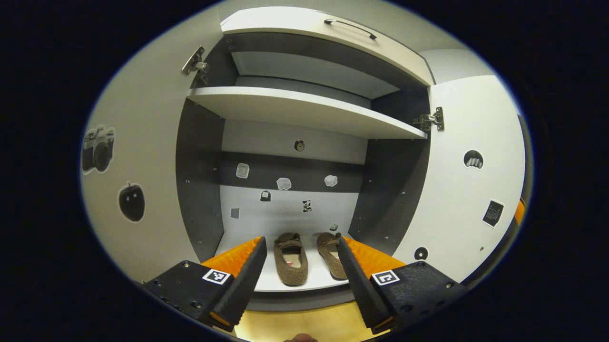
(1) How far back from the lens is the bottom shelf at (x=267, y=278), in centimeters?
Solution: 29.9 centimeters
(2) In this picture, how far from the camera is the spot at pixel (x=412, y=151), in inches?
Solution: 12.6 inches
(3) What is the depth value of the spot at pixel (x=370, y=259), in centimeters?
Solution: 9.7 centimeters
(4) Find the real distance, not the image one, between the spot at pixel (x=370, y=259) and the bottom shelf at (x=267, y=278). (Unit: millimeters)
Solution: 345 millimeters
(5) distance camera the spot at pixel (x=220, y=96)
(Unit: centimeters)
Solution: 18.7 centimeters
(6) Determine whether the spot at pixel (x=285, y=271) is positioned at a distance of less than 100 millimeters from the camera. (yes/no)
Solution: No
